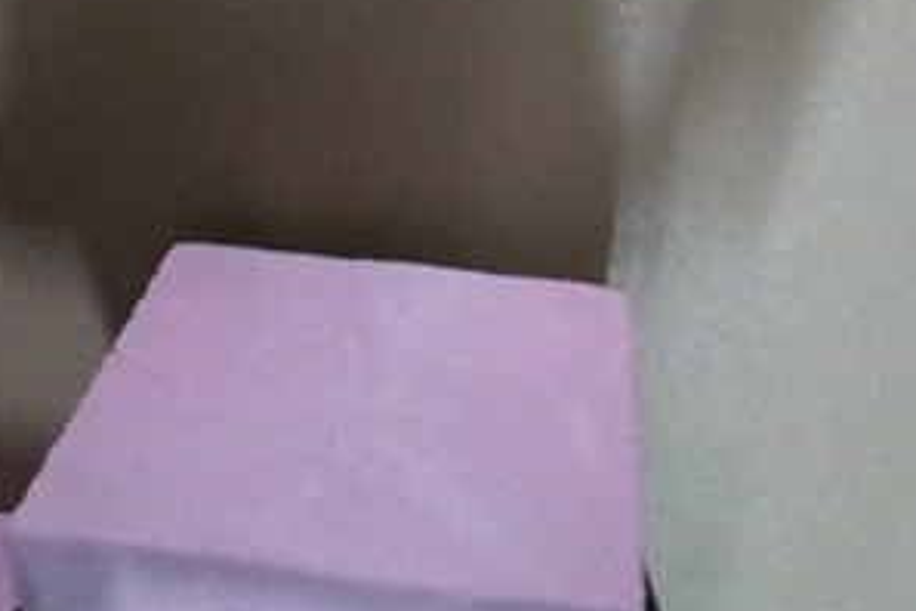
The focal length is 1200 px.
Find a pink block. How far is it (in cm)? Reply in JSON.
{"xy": [331, 523], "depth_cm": 11.8}
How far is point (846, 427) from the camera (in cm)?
18.1
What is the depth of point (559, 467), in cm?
12.8
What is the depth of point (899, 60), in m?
0.154
